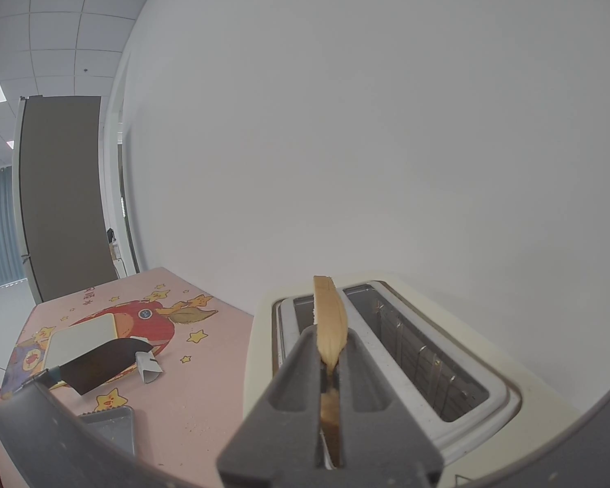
1. How far does pixel <514, 328> lie from the point of view of this shot? Answer in a sentence.
The range from the camera to pixel <514, 328> is 166 mm.
2. Which is the far one, pixel <184, 351> or pixel <487, 361>? Answer in a sentence.
Of pixel <184, 351> and pixel <487, 361>, the one sitting further away is pixel <184, 351>.
3. Give me the difference in range between pixel <194, 332> and pixel <307, 42>, the first being farther. Answer in a sentence.
Relative to pixel <307, 42>, pixel <194, 332> is further back by 182 mm.
4. Give the depth of pixel <203, 350> relative to the camera. Answer in a sentence.
In camera coordinates, pixel <203, 350> has a depth of 352 mm.
5. Can you tell if pixel <364, 127> is more than 390 mm away from the camera? Answer yes or no.
no
6. Estimate the real-world distance between pixel <364, 127> and pixel <203, 350>. Answer in a sentence.
Going straight from pixel <364, 127> to pixel <203, 350> covers 438 mm.
